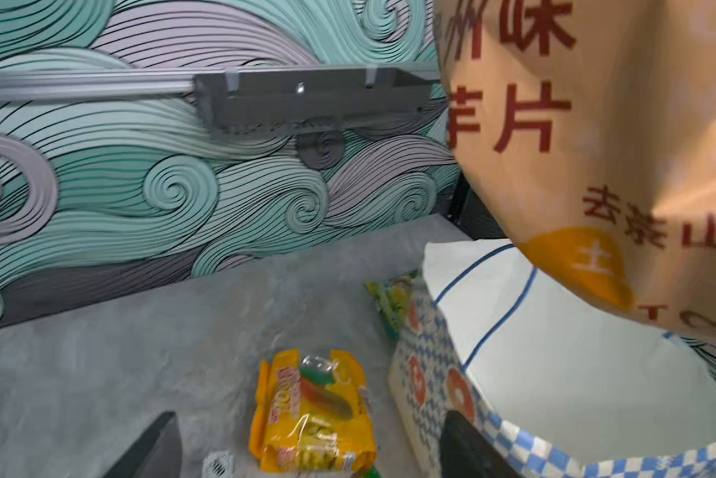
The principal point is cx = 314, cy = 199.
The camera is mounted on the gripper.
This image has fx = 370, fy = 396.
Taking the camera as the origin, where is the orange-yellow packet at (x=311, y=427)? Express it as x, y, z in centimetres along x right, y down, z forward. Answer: (0.3, 25.9, 47.9)
